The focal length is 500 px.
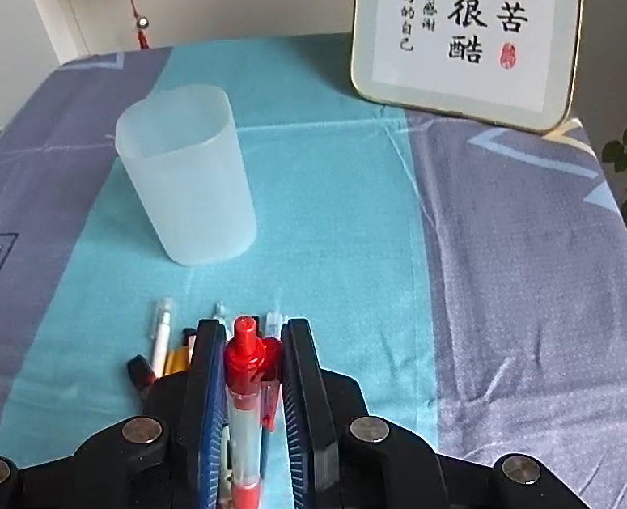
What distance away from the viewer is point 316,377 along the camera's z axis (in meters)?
0.10

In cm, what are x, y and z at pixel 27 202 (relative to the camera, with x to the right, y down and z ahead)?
(-25.0, -4.2, 38.5)

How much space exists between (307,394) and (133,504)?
0.04m

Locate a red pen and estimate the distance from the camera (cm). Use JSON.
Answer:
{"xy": [244, 413], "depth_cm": 12.8}

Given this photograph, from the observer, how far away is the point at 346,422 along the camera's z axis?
0.09m

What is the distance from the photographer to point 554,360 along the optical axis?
10.18 inches

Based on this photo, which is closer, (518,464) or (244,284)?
(518,464)

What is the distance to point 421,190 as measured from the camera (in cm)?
35.2

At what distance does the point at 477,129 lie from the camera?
15.17 inches

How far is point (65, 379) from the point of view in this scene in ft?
0.90

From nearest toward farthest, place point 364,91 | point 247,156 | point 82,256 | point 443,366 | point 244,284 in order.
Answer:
1. point 443,366
2. point 244,284
3. point 82,256
4. point 247,156
5. point 364,91

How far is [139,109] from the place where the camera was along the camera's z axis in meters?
0.29

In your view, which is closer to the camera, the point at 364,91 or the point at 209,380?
the point at 209,380

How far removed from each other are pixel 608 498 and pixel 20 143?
57.1 cm

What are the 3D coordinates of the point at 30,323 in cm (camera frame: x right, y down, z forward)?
(-19.2, 5.2, 30.2)

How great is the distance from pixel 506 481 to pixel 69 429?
25.7 cm

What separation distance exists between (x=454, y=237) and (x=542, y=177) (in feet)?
0.32

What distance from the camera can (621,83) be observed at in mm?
723
